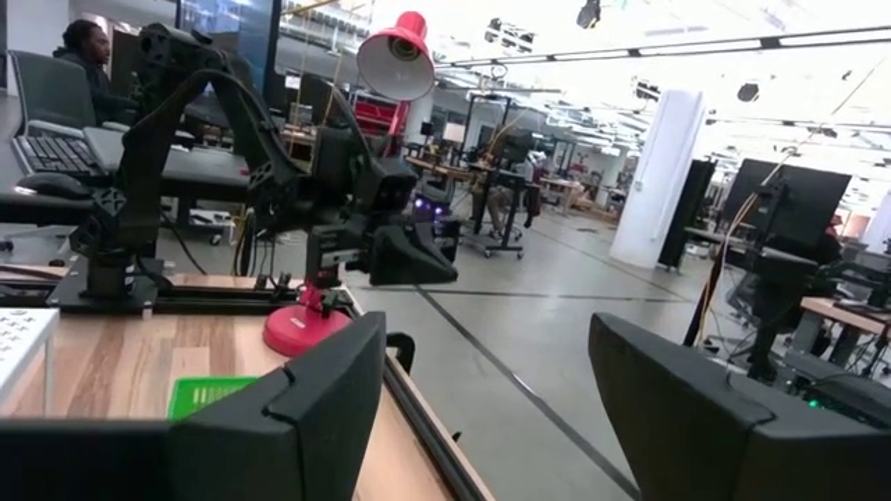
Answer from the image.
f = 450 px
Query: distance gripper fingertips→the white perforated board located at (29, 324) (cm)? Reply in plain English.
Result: About 43.6 centimetres from the white perforated board.
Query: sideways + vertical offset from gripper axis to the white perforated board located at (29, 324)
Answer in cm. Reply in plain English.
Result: It's 35.0 centimetres left and 12.8 centimetres down.
